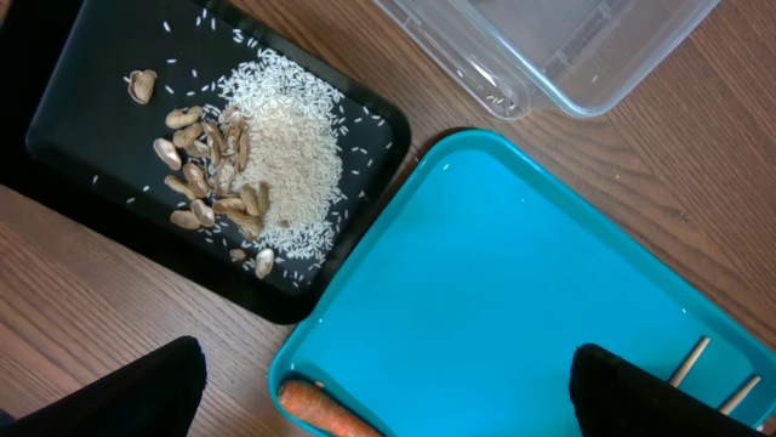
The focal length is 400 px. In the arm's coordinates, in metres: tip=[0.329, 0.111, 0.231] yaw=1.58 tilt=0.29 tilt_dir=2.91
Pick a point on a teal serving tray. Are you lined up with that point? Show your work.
Teal serving tray: pixel (494, 277)
Going straight down, the gripper lands at: (368, 210)
Offset right in the image ≈ 0.109 m
Offset up in the image ≈ -0.059 m
Image right, in the arm's axes = (cos(yaw), sin(yaw)) = (cos(1.58), sin(1.58)) = (-0.009, 1.000)
Image up, in the arm's axes = (-sin(yaw), cos(yaw)) = (-1.000, -0.009)
Move = offset right · image right + offset up · image up = 0.109 · (-0.009, 1.000) + (-0.059) · (-1.000, -0.009) = (0.058, 0.110) m
Goal = tip + move = (0.329, 0.111) + (0.058, 0.110) = (0.387, 0.221) m
Distance to move = √(0.058² + 0.110²) = 0.124 m
Lined up (within 0.02 m)? 0.124 ≥ 0.02, so no
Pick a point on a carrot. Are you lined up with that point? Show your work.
Carrot: pixel (308, 404)
Going straight down, the gripper lands at: (368, 210)
Offset right in the image ≈ -0.051 m
Offset up in the image ≈ -0.165 m
Image right, in the arm's axes = (cos(yaw), sin(yaw)) = (cos(1.58), sin(1.58)) = (-0.009, 1.000)
Image up, in the arm's axes = (-sin(yaw), cos(yaw)) = (-1.000, -0.009)
Move = offset right · image right + offset up · image up = -0.051 · (-0.009, 1.000) + (-0.165) · (-1.000, -0.009) = (0.165, -0.050) m
Goal = tip + move = (0.329, 0.111) + (0.165, -0.050) = (0.494, 0.061) m
Distance to move = √(0.165² + (-0.050)²) = 0.172 m
Lined up (within 0.02 m)? 0.172 ≥ 0.02, so no
